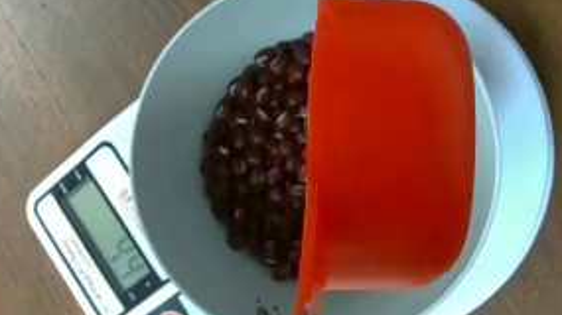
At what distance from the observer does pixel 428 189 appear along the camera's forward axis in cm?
9.8

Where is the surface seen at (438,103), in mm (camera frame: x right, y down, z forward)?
(25, -9, 100)

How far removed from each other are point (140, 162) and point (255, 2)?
0.067m

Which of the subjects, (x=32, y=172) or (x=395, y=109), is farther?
(x=32, y=172)

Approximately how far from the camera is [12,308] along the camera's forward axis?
333 millimetres

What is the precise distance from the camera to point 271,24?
233mm

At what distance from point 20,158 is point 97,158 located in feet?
0.198

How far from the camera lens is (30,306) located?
13.00 inches

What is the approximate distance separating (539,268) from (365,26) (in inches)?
7.80

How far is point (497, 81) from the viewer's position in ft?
0.755

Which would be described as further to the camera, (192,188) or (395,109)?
(192,188)

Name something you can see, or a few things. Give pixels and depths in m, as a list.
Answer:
- white bowl (180, 123): 0.238 m
- orange scoop (389, 142): 0.097 m

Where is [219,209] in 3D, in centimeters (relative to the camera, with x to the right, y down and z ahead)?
(-2.3, 2.0, 25.0)

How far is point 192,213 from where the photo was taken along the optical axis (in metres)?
0.241

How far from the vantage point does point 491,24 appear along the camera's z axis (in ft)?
0.764

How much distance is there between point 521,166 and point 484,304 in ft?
0.240

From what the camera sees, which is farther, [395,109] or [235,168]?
[235,168]

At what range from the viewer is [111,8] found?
315 millimetres
